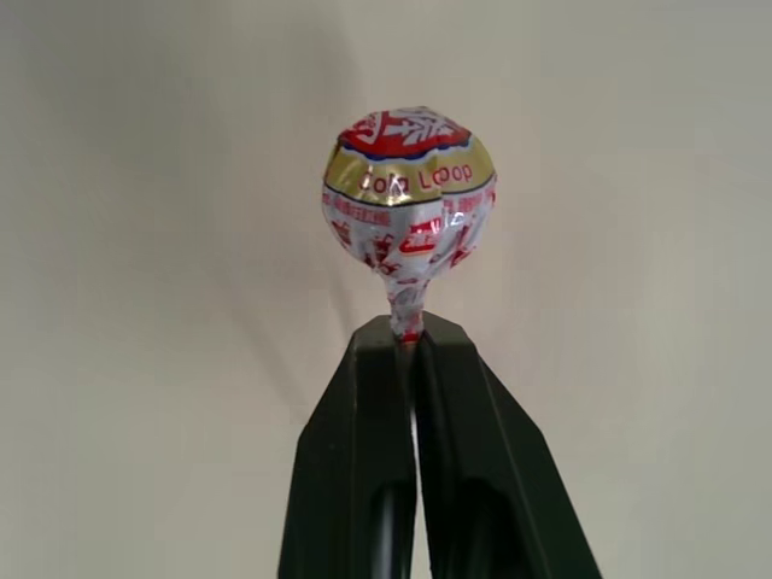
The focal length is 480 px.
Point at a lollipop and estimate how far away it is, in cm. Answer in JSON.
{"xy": [409, 199], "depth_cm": 7.3}
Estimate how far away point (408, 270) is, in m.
0.078
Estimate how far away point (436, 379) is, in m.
0.073
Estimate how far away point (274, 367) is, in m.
0.123
